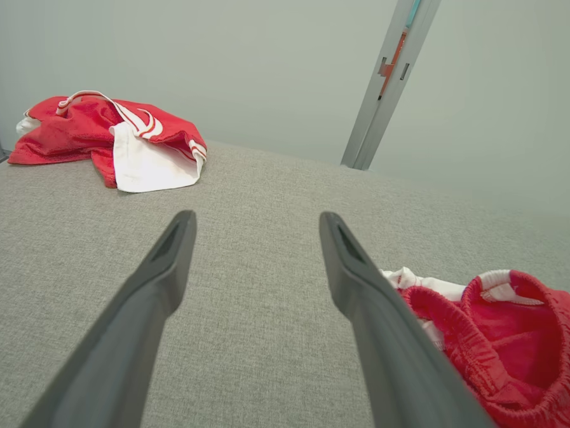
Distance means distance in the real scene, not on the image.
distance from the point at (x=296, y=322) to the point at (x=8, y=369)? 18.7 cm.
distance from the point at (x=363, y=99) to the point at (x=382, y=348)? 72.6 cm.
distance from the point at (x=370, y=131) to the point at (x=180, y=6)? 50.4 cm.
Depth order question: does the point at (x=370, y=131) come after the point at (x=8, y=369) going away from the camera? Yes.
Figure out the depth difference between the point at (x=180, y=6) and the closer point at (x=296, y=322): 36.9 cm.
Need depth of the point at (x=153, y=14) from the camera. 61.2 cm.
